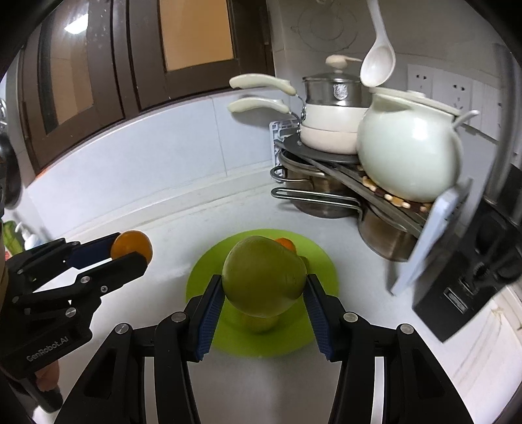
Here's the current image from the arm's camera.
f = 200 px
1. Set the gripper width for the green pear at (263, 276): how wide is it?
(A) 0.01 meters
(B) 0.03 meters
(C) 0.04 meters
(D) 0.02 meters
(C)
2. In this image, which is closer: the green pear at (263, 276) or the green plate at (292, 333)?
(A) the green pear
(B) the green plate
(A)
